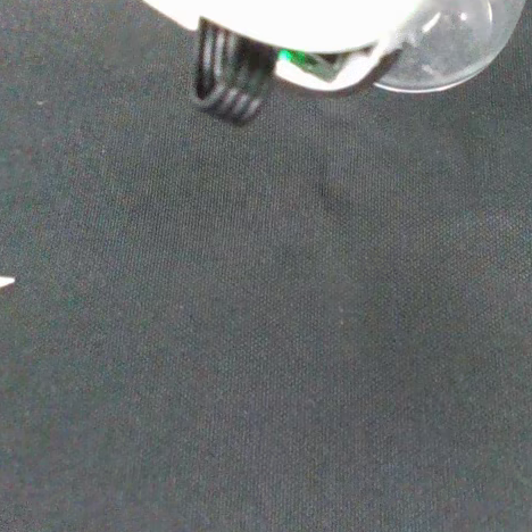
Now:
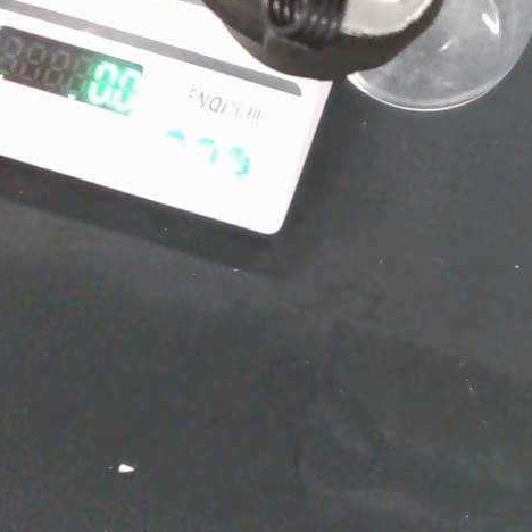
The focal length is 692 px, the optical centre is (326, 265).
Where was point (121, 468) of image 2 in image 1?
out of view
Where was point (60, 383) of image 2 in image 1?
out of view
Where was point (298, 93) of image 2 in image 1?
out of view
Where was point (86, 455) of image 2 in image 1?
out of view
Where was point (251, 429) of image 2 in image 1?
[226, 167]
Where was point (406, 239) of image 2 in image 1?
out of view
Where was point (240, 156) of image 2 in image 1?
out of view
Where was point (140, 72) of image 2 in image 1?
out of view
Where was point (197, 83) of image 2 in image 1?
out of view
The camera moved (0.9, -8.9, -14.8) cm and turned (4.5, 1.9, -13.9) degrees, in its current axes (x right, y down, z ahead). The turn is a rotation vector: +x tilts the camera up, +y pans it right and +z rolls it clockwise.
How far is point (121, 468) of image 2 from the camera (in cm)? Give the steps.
Same point in image 1: out of view, so can't triangulate
Depth: about 29.9 cm
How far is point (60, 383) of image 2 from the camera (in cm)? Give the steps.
Same point in image 1: out of view, so can't triangulate
Depth: about 31.1 cm
